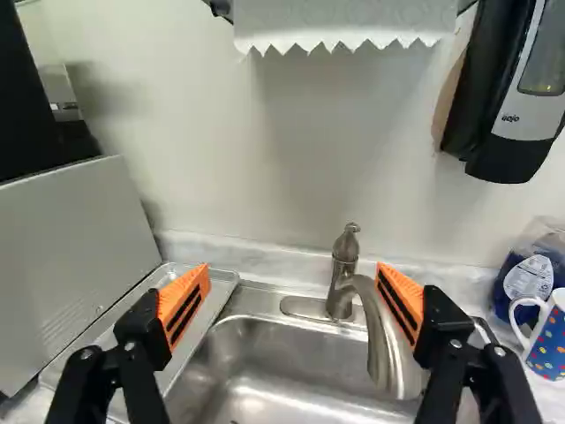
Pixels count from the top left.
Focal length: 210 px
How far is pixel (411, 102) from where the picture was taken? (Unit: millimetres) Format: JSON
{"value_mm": 352}
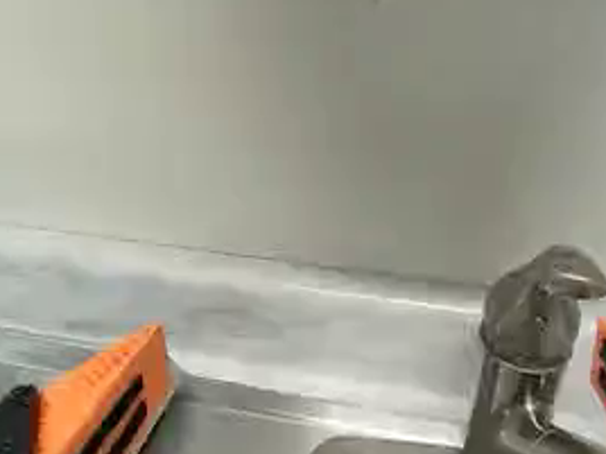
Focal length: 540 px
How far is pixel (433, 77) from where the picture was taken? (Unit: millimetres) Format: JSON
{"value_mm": 311}
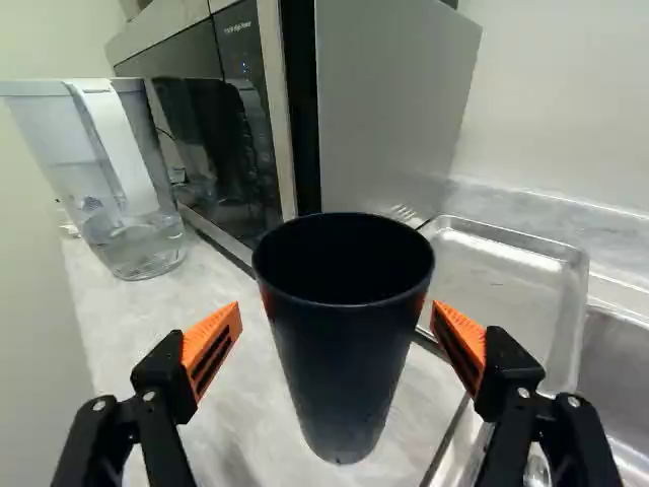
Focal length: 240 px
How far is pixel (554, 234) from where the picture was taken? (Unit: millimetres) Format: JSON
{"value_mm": 414}
